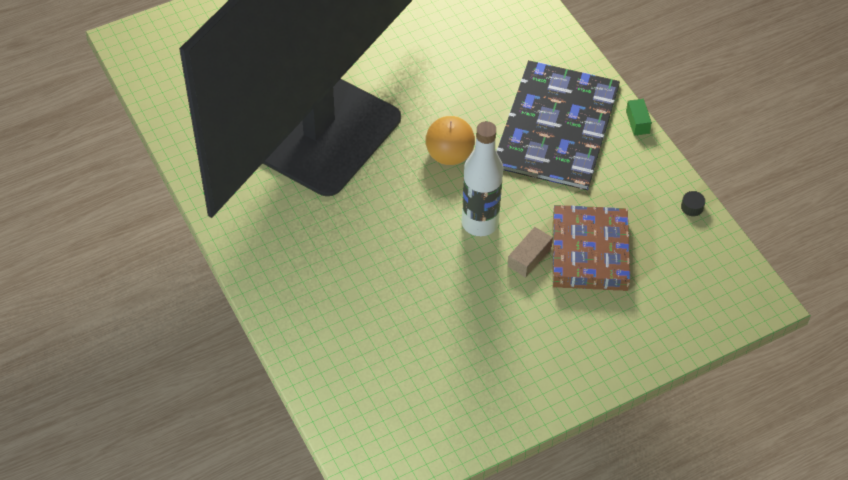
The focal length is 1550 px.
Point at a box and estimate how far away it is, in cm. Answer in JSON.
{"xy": [590, 248], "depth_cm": 242.5}
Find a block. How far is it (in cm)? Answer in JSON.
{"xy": [638, 117], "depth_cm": 258.2}
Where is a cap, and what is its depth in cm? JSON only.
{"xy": [693, 203], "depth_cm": 249.1}
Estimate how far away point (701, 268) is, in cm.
244.2
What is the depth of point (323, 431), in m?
2.266
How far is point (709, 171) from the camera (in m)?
3.634
